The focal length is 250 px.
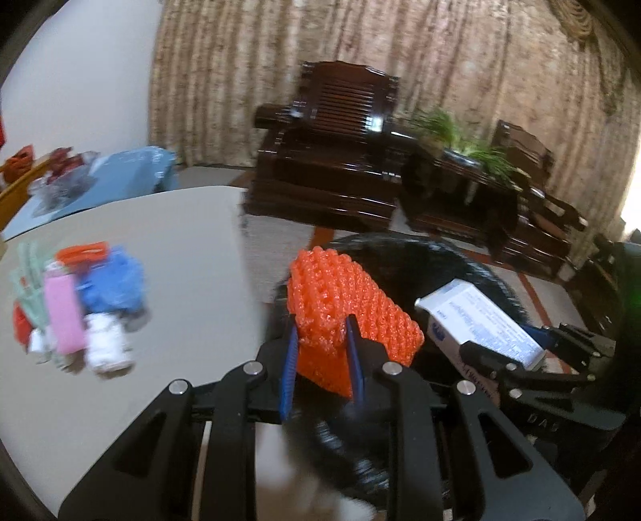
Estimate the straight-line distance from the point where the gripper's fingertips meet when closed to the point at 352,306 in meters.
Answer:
0.021

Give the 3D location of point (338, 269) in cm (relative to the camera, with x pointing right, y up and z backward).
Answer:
(1.0, -0.4, -14.8)

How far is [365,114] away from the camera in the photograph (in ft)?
4.884

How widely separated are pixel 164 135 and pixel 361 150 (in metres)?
1.882

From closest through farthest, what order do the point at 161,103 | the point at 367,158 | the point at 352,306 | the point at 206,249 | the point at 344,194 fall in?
the point at 352,306, the point at 206,249, the point at 344,194, the point at 367,158, the point at 161,103

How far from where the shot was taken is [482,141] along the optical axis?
5.061ft

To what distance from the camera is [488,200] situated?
150.7 cm

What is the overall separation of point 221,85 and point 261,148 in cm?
110.7

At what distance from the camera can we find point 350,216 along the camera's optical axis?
51.30 inches

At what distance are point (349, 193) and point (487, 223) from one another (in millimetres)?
1049

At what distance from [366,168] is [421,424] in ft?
4.248

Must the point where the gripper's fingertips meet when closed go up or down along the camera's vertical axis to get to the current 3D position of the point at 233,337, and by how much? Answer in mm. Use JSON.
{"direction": "down", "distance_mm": 36}

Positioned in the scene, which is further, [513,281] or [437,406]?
[513,281]

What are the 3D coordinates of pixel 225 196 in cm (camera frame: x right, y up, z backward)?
(-19.5, 13.4, -45.4)

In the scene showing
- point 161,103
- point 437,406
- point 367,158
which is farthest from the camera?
point 161,103

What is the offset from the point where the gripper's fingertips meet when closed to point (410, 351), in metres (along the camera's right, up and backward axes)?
(0.057, -0.022, -0.015)

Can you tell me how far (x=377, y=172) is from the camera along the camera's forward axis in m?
1.184

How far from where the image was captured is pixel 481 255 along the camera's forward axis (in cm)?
142.2

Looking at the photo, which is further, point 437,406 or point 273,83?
point 273,83

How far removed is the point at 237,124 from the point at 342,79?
96.4 cm

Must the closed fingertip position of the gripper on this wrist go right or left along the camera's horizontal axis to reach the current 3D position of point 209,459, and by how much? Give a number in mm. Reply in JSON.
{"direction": "left", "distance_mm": 26}

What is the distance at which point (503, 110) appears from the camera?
134.3 centimetres

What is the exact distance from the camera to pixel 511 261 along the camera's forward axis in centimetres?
137.1

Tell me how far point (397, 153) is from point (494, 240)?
0.952 metres

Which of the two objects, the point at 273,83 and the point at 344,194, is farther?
the point at 273,83

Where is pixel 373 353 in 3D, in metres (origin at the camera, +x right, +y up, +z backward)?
(0.020, -0.034, -0.089)

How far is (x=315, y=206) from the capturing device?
128.8cm
